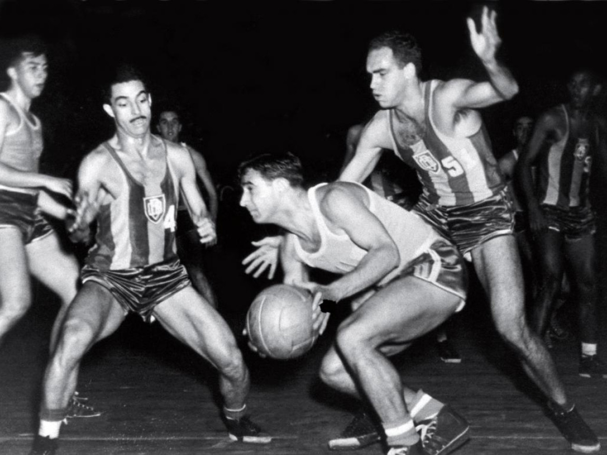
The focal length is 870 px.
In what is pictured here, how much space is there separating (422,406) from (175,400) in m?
2.01

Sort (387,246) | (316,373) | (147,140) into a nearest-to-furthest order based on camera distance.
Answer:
(387,246), (147,140), (316,373)

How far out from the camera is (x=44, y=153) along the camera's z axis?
12827 millimetres

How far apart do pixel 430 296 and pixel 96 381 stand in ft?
10.7

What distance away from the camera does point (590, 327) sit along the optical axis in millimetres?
6383

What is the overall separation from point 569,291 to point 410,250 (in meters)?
5.29

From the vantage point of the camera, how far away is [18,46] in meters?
5.10

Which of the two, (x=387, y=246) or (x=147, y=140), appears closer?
(x=387, y=246)

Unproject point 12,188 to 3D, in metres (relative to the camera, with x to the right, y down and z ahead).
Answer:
(-1.72, -0.23, 5.12)

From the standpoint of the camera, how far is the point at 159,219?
4691 millimetres

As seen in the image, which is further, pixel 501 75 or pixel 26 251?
pixel 26 251

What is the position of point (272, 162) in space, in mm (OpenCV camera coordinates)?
(-149, -316, 4199)

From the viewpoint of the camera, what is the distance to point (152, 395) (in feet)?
19.8

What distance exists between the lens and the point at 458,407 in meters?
5.44

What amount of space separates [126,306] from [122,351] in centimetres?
361

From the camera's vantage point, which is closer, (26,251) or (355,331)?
(355,331)

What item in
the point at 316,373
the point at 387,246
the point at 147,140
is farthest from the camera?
the point at 316,373

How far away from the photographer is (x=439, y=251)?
4442 millimetres

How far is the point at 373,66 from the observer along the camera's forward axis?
4668 mm

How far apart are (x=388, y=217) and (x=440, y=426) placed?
3.57ft

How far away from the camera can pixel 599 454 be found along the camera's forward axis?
14.2ft

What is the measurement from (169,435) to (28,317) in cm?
623

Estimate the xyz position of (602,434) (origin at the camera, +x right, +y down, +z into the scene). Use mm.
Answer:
(1609, 1116, 4672)
